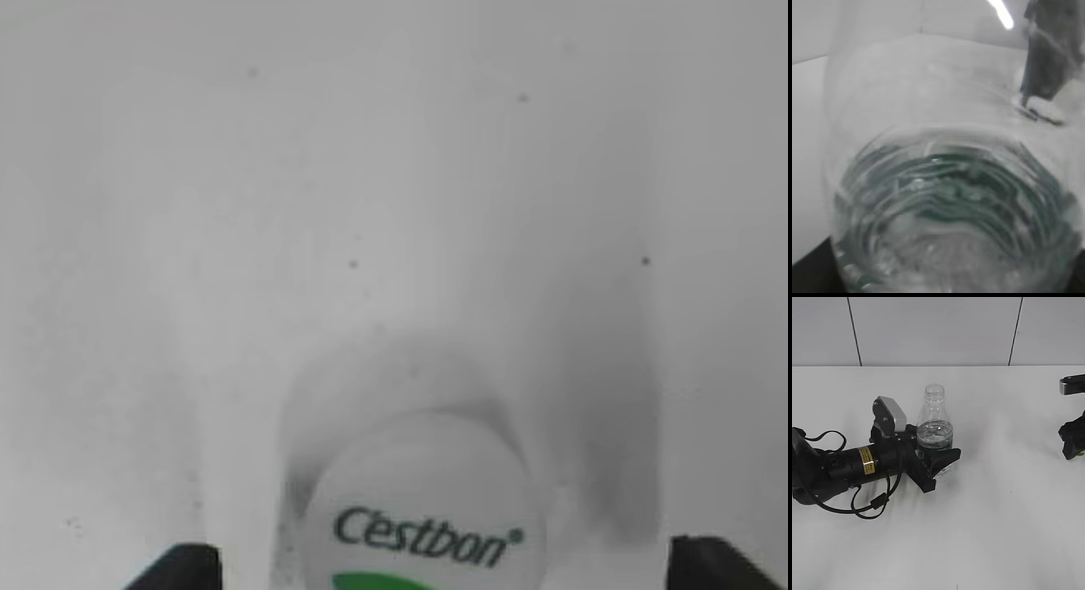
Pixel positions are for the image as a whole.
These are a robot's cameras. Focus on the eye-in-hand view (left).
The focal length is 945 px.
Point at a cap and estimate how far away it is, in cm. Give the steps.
Location: (420, 538)
Opposite edges: (300, 555), (542, 515)
Apparent size = √((542 - 300)² + (555 - 515)²) = 245 px
Actual size ≈ 2.9 cm
Depth = focal length · actual size / apparent size = 945 · 2.9 / 245 = 11.2 cm
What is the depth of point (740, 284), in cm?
11.1
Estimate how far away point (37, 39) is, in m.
0.104
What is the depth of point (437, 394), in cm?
11.5
